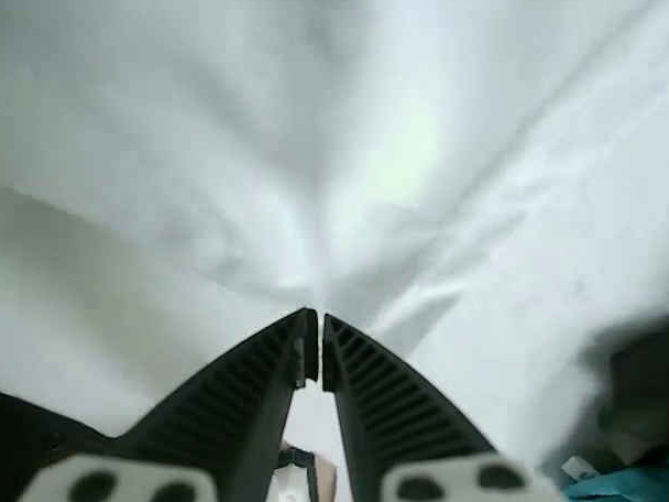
Looking through the camera, point x=562, y=377 is about 21 cm away.
Comparing point x=207, y=430 and point x=284, y=380, the more distant object is point x=284, y=380.
The camera sees point x=494, y=244 at a depth of 18 cm.
